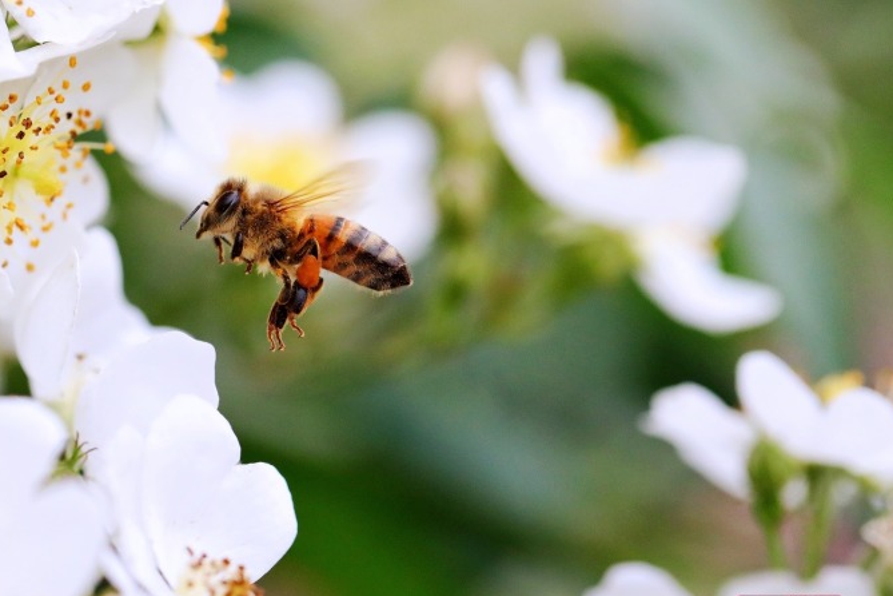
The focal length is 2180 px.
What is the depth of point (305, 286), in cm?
12.0
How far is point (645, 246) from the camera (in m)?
0.161
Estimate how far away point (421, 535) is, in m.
0.169
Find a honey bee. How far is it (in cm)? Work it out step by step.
Pixel: (295, 245)
Edge pixels: (196, 207), (407, 285)
Size in pixels = √((407 - 196)² + (285 - 207)²) = 225 px
Real size ≈ 1.3 cm
Depth = focal length × real size / size in pixels = 2180 × 1.3 / 225 = 12.6 cm
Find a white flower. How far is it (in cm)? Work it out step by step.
Pixel: (310, 149)
Edge pixels: (166, 138), (427, 175)
Size in pixels = √((427 - 166)² + (175 - 138)²) = 264 px
Real size ≈ 2.1 cm
Depth = focal length × real size / size in pixels = 2180 × 2.1 / 264 = 17.3 cm
